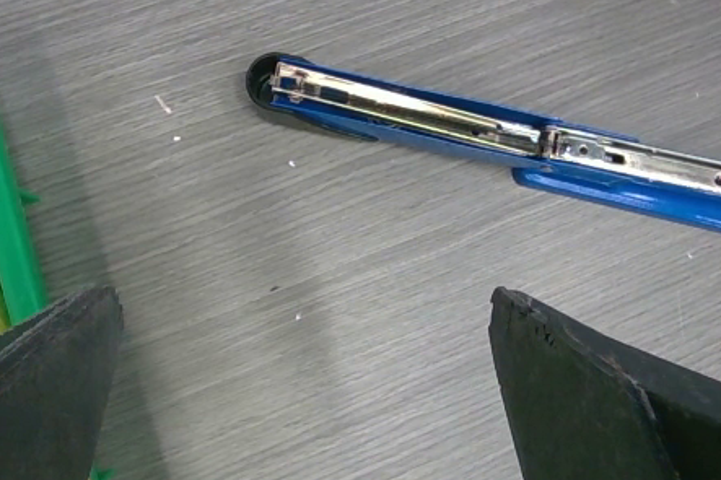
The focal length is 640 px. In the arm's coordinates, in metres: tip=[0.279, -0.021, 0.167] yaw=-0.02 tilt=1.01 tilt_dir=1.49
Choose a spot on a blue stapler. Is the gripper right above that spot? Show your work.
Blue stapler: pixel (560, 157)
Where the gripper would land: (277, 306)
Error right in the image: about 0.130 m
Error up in the image: about 0.069 m
Image right, in the arm's axes = (cos(yaw), sin(yaw)) = (cos(-0.02), sin(-0.02)) = (1.000, -0.020)
Image up, in the arm's axes = (-sin(yaw), cos(yaw)) = (0.020, 1.000)
Move = error right * image right + error up * image up = 0.130 * (1.000, -0.020) + 0.069 * (0.020, 1.000) = (0.131, 0.066) m
Target = tip + move = (0.279, -0.021) + (0.131, 0.066) = (0.410, 0.045) m
Distance to move = sqrt(0.131^2 + 0.066^2) = 0.147 m
Lined up (within 0.02 m)? 0.147 >= 0.02, so no
